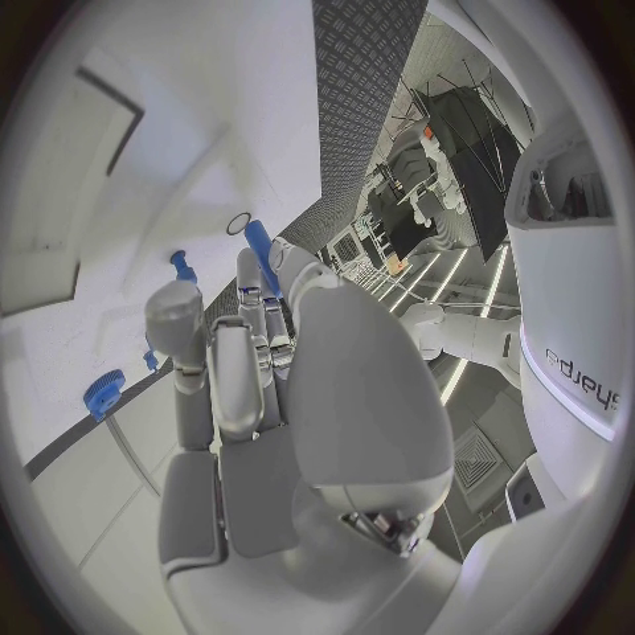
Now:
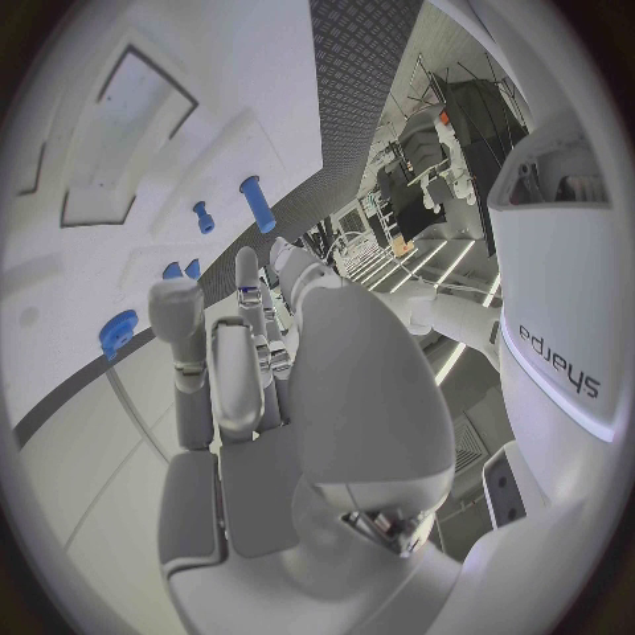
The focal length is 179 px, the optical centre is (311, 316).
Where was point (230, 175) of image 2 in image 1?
[213, 215]
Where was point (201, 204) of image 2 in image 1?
[180, 254]
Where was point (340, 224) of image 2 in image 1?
[335, 250]
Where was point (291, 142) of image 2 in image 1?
[287, 169]
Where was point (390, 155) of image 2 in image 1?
[379, 177]
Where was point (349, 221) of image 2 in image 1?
[344, 247]
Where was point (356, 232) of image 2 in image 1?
[351, 256]
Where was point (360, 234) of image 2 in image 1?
[355, 258]
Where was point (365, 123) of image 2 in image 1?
[366, 143]
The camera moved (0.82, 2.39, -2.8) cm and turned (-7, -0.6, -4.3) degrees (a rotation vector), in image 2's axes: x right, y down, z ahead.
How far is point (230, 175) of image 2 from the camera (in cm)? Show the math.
Same point in image 1: (213, 215)
Lens distortion: too large to triangulate
Estimated depth ≈ 12.0 cm
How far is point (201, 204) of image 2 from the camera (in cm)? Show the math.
Same point in image 1: (180, 254)
Lens distortion: too large to triangulate
Estimated depth ≈ 12.1 cm
